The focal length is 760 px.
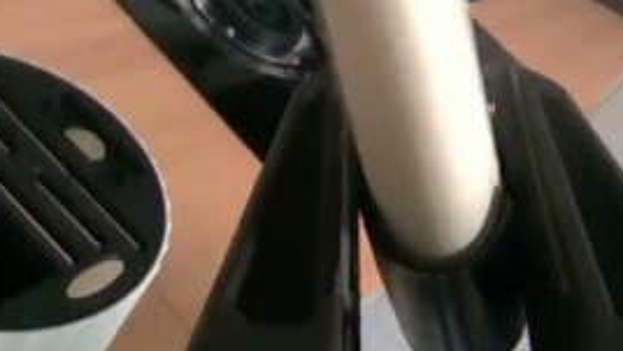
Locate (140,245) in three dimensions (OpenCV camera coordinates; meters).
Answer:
(-0.069, 0.028, 0.314)

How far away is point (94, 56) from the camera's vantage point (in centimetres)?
68.2

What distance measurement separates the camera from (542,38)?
1.362 metres

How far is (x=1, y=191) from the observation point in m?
0.297

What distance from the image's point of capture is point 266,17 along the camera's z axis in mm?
790

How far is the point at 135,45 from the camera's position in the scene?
726 millimetres

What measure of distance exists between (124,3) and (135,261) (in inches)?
19.27

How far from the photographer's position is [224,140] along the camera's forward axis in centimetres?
71.0

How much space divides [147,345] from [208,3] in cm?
37.3

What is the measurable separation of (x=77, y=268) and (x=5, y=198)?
1.55 inches

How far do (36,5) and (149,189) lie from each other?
43.2 cm

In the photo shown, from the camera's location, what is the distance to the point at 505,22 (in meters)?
1.307

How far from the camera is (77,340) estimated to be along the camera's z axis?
11.13 inches

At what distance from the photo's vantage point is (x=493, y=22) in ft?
4.172

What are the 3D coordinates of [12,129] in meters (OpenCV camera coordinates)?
(-0.122, -0.020, 0.319)

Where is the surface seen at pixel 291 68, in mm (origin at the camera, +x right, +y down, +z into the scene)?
(-20, -111, 782)
